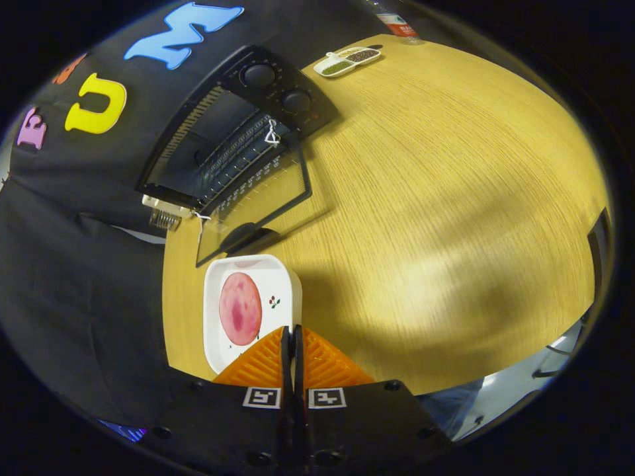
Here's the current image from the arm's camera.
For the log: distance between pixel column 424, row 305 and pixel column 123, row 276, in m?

0.812

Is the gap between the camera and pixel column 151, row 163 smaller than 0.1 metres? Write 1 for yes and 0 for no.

0

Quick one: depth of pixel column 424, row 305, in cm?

16.2

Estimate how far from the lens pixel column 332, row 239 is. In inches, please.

9.4

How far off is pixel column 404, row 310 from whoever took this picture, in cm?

17.1

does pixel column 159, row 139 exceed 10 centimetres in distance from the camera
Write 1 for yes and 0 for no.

1

